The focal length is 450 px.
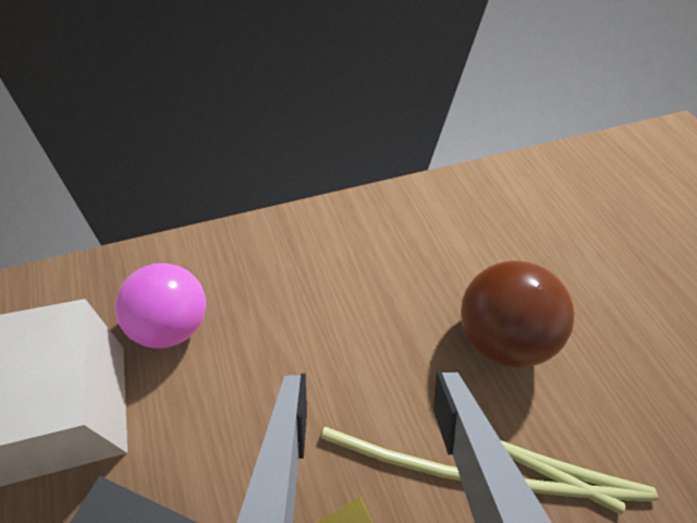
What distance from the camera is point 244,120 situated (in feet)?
2.073

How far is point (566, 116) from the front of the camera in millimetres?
1757

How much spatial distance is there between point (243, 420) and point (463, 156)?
4.866 feet

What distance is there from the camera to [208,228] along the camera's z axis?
287mm

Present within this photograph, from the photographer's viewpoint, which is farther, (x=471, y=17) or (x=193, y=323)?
(x=471, y=17)

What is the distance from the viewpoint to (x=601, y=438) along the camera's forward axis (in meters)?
0.241

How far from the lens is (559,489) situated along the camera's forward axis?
220 mm

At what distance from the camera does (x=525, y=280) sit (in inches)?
8.77

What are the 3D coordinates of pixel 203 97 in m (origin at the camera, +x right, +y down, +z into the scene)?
(-0.186, -0.209, 0.578)

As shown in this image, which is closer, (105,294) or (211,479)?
(211,479)

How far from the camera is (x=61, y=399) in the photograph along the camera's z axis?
0.562 feet

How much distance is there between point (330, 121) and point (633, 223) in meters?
0.472

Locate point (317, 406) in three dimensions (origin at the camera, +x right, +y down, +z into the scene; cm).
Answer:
(-1.6, 7.5, 23.4)

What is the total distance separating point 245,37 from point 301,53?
0.076 metres

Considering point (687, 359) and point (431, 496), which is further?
point (687, 359)

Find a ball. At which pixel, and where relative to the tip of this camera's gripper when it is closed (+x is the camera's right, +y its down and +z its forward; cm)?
(517, 314), offset (7.4, -1.1, 9.0)

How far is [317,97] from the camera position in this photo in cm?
64.8

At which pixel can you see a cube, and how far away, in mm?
(23, 396), 170 mm

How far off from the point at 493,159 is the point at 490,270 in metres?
0.146
